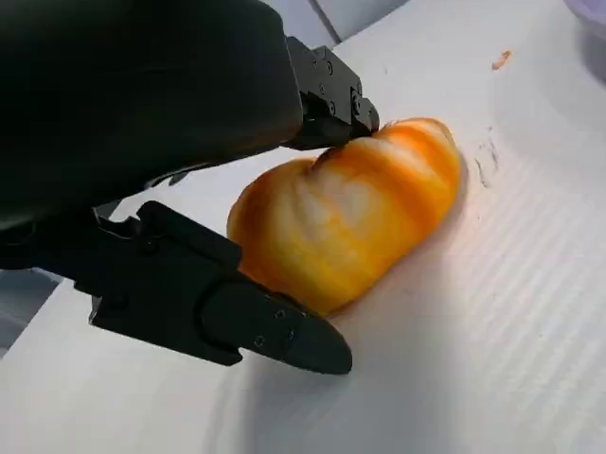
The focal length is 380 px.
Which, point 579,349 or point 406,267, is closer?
point 579,349

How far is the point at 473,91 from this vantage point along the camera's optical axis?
0.178m

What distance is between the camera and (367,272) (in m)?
0.126

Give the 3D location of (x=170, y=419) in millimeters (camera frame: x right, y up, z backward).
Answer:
(-61, -86, -166)

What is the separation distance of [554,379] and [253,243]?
0.091 m

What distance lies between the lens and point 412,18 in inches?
12.05

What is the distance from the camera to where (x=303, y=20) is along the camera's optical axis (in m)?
0.384

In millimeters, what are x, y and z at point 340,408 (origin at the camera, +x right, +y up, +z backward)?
(10, -56, -115)

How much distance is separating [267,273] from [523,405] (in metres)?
0.080

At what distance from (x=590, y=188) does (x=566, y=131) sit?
0.029 meters

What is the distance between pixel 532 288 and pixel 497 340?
0.057 feet

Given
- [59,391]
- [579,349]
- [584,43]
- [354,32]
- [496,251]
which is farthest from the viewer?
[354,32]

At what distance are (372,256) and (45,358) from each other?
36.9 cm

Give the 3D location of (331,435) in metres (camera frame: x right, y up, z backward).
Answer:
(0.007, -0.063, -0.111)

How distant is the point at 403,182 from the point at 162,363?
16.1 cm

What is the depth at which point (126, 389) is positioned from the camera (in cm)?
20.9

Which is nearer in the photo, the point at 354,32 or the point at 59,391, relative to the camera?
the point at 59,391

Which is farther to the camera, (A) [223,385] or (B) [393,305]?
(A) [223,385]

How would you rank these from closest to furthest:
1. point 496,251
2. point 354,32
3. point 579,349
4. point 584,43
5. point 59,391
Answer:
point 579,349
point 496,251
point 584,43
point 59,391
point 354,32

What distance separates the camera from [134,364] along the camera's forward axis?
8.70 inches

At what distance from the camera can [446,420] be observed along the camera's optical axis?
0.307 feet

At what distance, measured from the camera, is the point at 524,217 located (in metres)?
0.116

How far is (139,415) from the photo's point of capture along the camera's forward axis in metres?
0.184
